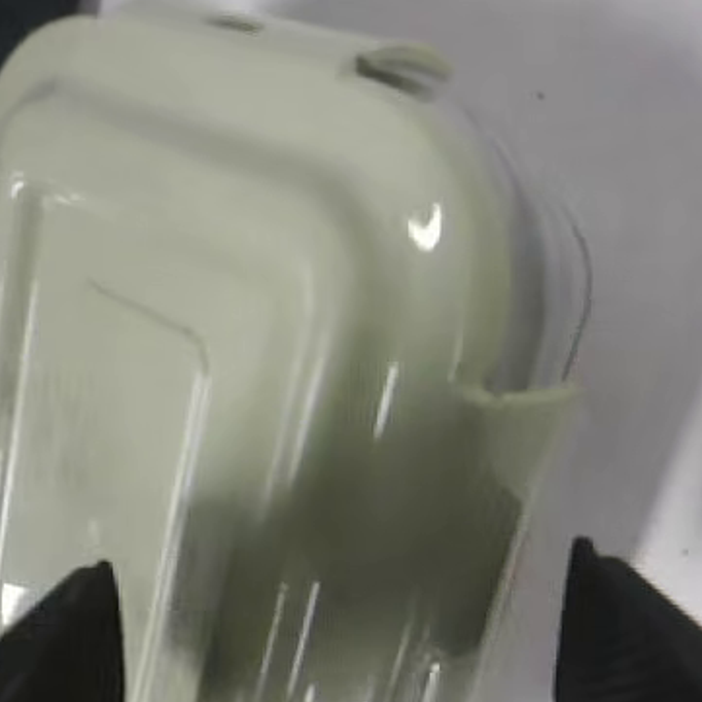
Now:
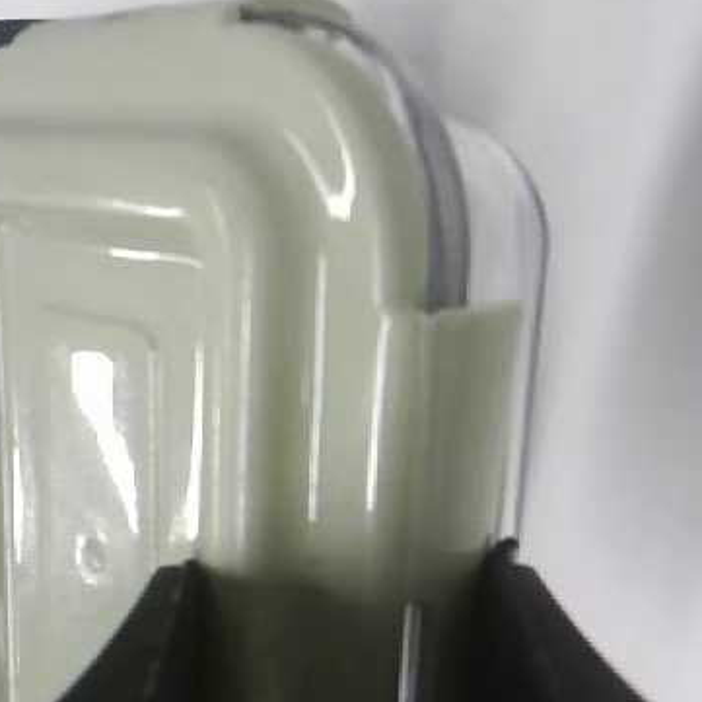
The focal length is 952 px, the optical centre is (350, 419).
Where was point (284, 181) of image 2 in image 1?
moved
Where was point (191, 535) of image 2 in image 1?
moved
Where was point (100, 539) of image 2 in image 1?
moved
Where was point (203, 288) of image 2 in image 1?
moved
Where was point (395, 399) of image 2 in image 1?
moved
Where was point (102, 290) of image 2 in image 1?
moved
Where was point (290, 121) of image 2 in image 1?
moved
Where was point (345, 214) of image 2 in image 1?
moved
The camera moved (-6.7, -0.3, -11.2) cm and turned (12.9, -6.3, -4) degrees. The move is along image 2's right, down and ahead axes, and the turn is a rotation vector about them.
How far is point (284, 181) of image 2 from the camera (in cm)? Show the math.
In image 1: it moved, so can't triangulate
Depth ≈ 10.2 cm
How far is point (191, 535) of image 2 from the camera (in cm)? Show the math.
In image 1: it moved, so can't triangulate
Depth ≈ 12.1 cm
